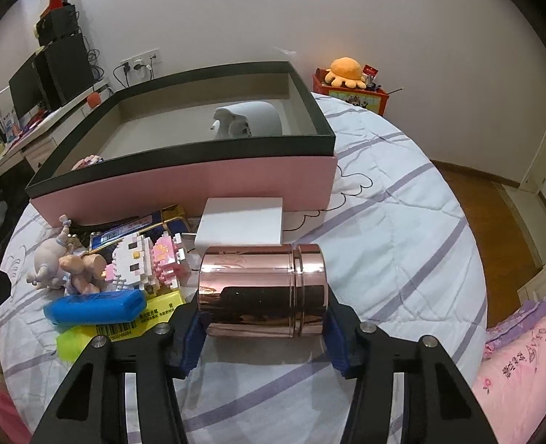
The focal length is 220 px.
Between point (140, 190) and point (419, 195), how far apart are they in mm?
224

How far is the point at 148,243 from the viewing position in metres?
0.121

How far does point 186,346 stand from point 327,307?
0.060 m

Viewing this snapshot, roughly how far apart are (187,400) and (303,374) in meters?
0.061

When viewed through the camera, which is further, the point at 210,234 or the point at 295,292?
the point at 210,234

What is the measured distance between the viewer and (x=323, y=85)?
2.659 feet

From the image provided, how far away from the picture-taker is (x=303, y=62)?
89.8 centimetres

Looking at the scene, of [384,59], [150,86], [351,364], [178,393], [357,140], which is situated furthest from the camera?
[384,59]

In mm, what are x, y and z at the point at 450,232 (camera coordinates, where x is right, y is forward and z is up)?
(145, 142, -7)

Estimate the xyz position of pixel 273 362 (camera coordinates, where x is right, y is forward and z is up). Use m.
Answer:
(0.001, 0.096, -0.069)

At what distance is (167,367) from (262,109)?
17.5 cm

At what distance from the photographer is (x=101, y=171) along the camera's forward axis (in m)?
0.120

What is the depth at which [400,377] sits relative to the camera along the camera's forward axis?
84 mm

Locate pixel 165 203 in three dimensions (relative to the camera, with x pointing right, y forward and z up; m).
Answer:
(-0.076, 0.146, 0.014)

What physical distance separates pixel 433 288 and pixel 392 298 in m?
0.034

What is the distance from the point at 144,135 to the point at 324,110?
239 mm

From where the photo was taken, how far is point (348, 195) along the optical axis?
16.9cm

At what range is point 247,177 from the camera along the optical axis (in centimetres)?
13.6

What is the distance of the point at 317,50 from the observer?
84.2cm

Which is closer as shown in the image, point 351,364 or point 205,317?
point 351,364

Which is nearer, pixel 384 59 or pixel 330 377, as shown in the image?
pixel 330 377

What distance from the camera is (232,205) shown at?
0.456ft

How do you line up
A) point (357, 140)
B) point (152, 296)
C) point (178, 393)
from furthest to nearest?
1. point (357, 140)
2. point (152, 296)
3. point (178, 393)
